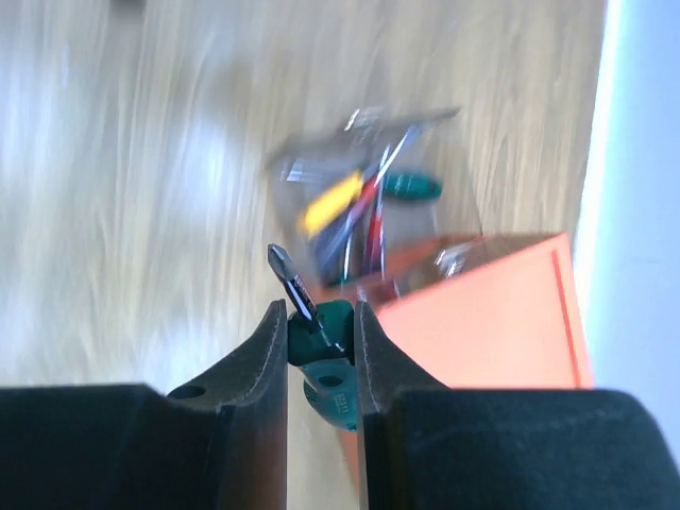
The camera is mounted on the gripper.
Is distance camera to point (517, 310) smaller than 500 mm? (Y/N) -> Y
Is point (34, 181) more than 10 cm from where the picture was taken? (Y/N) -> Y
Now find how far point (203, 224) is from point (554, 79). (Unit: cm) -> 44.0
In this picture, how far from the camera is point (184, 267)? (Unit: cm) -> 33.7
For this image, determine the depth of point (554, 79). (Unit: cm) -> 49.5
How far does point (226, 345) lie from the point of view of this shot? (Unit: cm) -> 35.0
